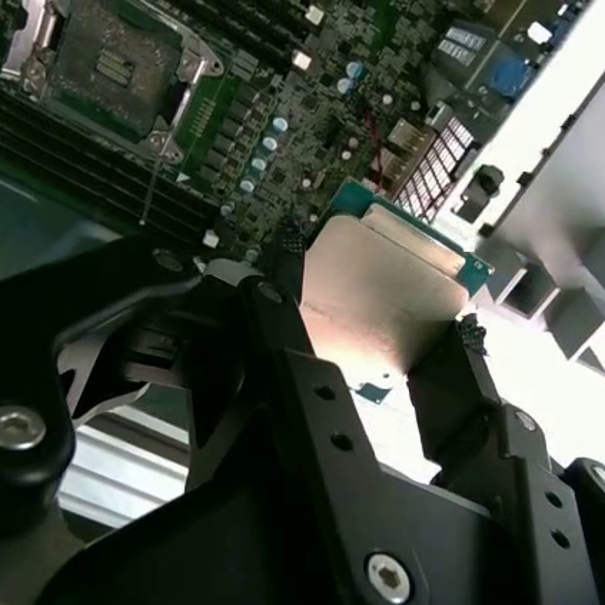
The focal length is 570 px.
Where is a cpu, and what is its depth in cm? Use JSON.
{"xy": [379, 301], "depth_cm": 14.7}
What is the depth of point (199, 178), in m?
0.337
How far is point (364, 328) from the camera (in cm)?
15.0
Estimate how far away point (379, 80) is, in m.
0.307
